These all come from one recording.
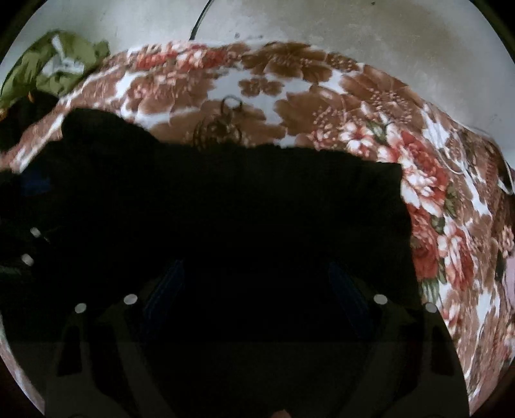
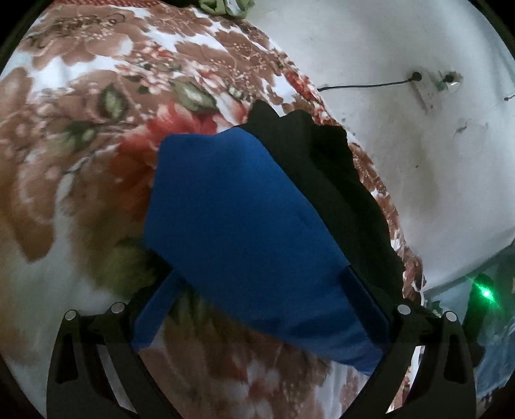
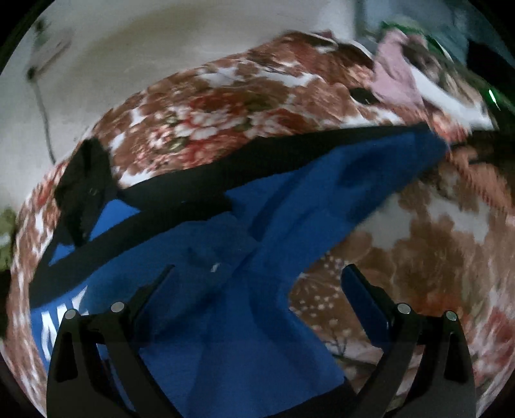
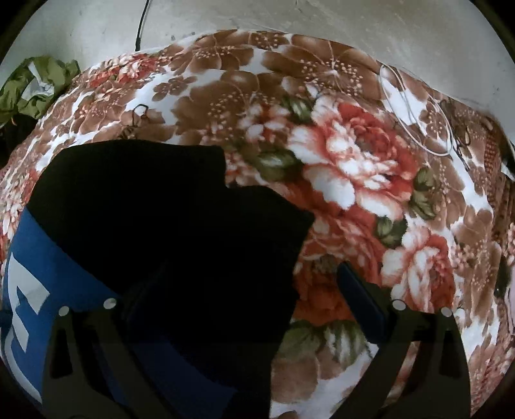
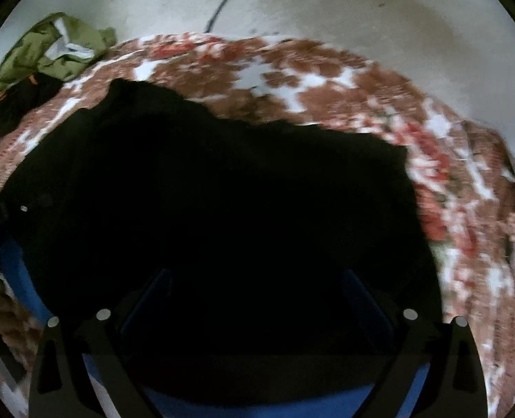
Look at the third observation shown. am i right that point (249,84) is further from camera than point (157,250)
yes
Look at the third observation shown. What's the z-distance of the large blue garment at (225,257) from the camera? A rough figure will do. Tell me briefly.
Close to 20 cm.
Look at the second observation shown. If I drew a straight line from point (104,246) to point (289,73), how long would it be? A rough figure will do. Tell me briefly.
Around 61 cm, point to point.
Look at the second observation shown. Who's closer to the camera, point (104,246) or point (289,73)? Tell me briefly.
Point (104,246) sits closer.
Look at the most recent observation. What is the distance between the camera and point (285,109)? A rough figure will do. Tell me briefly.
Roughly 35 cm.
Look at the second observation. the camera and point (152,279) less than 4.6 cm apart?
no
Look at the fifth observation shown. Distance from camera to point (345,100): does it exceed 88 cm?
no
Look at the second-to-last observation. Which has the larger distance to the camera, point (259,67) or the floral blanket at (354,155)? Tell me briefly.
The more distant is point (259,67).
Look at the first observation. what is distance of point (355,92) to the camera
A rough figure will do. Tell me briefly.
I'd estimate 32 cm.
